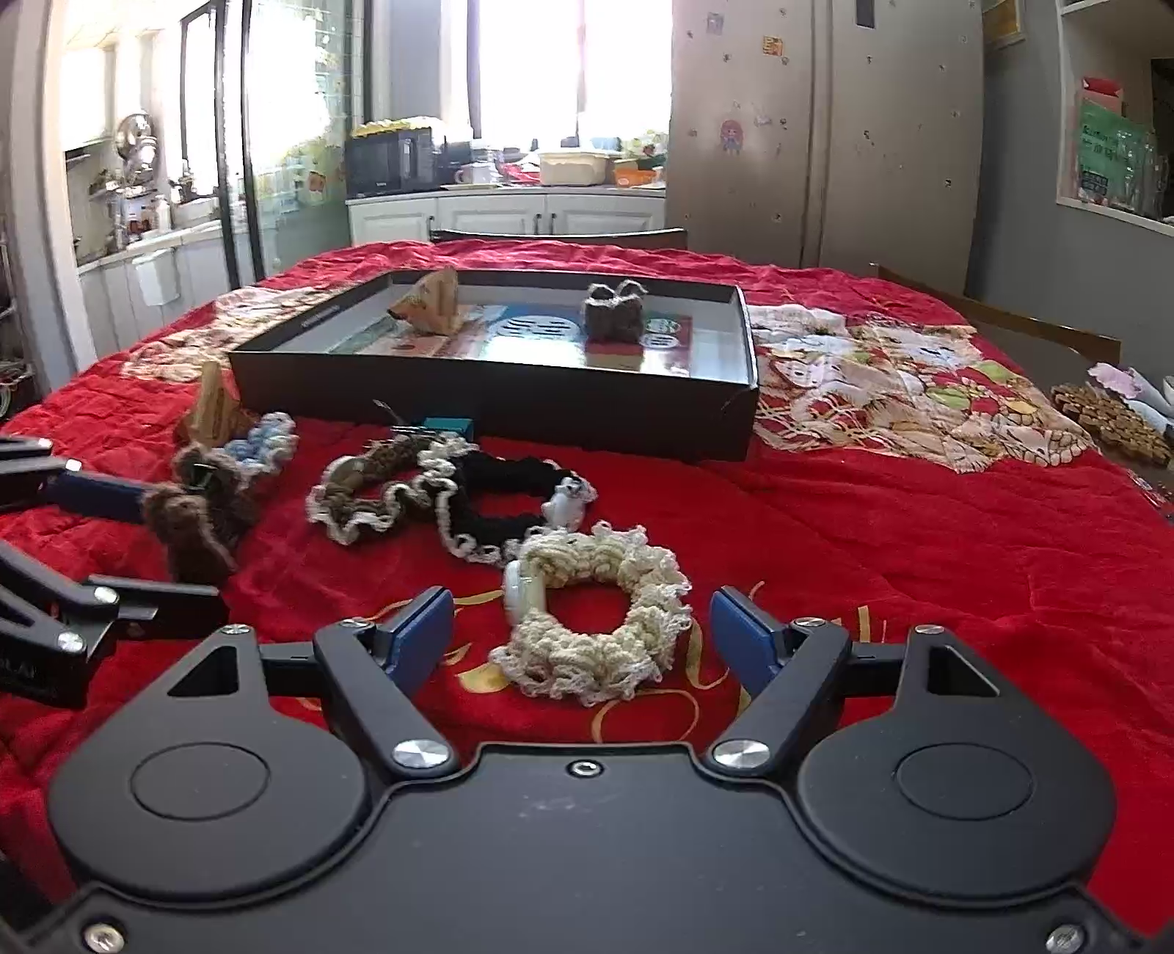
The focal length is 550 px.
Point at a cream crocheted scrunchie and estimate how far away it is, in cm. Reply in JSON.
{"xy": [552, 660], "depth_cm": 14.2}
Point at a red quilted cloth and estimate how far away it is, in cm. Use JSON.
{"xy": [1045, 568], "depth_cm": 18.0}
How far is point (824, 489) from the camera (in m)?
0.235
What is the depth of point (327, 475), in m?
0.217
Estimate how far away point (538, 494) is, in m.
0.233
